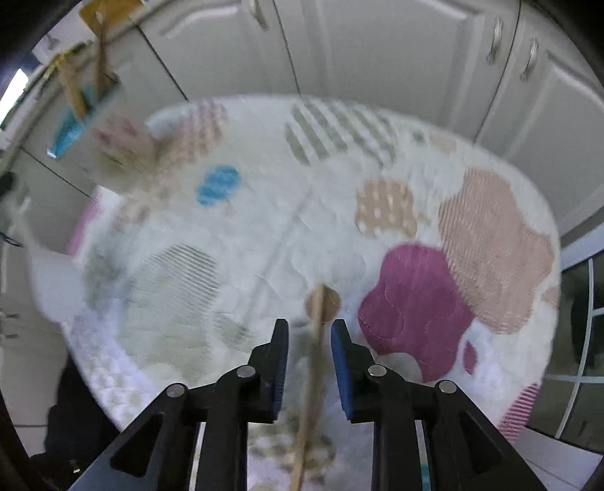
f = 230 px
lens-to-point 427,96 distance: 334 mm
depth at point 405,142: 162 mm
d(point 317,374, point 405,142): 188 mm
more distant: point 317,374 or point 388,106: point 388,106
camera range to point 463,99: 291 mm
